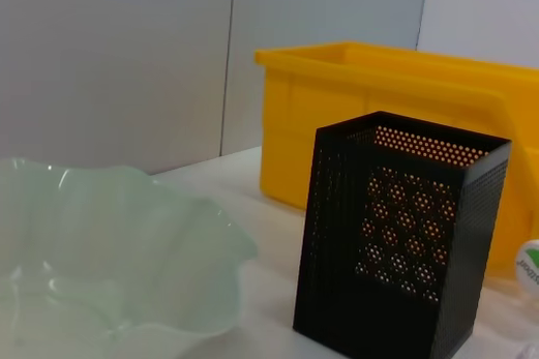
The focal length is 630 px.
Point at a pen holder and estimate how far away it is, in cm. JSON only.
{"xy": [400, 246], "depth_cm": 28.7}
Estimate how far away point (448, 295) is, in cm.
28.7
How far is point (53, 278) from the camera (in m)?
0.37
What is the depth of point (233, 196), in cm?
52.8
